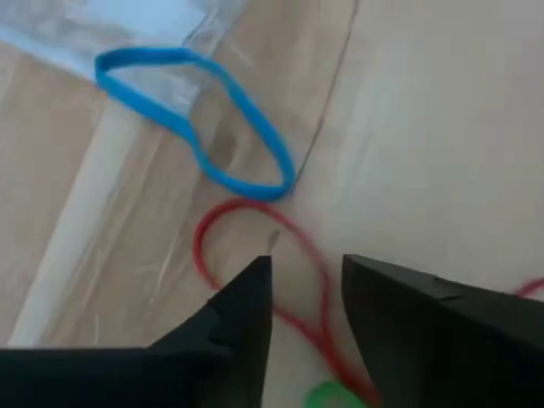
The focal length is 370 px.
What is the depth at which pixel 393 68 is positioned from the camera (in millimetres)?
123

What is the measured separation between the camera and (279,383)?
0.353 ft

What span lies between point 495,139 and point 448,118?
0.02 metres

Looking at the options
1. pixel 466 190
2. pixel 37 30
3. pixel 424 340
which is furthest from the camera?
pixel 37 30

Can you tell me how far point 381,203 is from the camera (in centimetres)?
11.4

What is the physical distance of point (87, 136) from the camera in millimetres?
132

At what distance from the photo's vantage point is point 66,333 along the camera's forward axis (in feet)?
0.39

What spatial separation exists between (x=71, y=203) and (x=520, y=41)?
0.527 feet

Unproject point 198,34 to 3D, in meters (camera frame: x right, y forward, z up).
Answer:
(-0.027, 0.134, 0.062)

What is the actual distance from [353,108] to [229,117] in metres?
0.04

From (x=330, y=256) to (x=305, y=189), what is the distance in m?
0.02

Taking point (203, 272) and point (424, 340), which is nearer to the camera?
point (424, 340)

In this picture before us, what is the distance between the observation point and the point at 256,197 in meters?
0.12

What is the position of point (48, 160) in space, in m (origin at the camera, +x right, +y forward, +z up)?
(-0.081, 0.132, 0.016)

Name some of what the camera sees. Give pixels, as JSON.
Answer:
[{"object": "red strand", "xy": [325, 338]}]

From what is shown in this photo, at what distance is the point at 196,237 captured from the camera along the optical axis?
119 millimetres

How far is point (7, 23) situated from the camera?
0.15 meters

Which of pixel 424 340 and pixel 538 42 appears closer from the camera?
pixel 424 340
